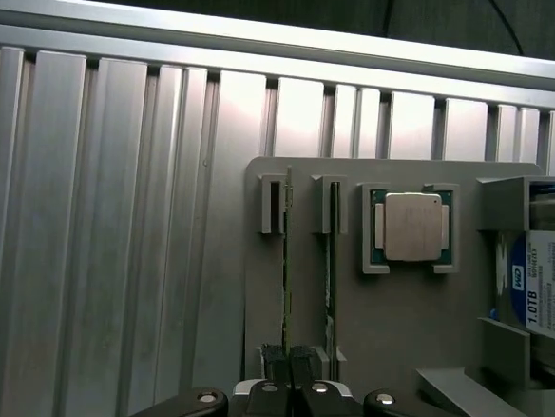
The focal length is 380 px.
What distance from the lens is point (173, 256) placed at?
0.243 metres

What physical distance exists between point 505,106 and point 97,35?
0.287m

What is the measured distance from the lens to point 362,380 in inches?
9.48

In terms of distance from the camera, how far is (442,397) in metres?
0.222

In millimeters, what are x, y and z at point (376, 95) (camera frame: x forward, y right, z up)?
(262, 69, 78)

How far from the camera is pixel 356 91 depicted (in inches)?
10.31

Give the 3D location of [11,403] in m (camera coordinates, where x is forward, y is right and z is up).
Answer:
(0.229, -0.169, -0.124)

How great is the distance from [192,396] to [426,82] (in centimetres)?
25.6

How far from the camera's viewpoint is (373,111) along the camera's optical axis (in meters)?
0.261

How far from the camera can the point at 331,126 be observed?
0.259 m

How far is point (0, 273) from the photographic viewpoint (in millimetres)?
232

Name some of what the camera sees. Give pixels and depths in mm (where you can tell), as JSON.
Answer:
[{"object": "twin green stick", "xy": [329, 270], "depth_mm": 230}, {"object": "processor", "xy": [412, 228], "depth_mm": 236}, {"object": "grey holder", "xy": [392, 307], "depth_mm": 246}, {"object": "ram", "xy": [288, 270]}, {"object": "hard drive", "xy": [545, 287], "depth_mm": 209}]

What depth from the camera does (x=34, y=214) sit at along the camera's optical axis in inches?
9.28

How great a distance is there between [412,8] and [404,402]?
1.340 metres

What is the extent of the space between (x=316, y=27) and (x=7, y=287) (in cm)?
112.3

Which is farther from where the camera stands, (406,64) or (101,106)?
(406,64)

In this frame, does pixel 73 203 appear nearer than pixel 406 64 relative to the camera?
Yes
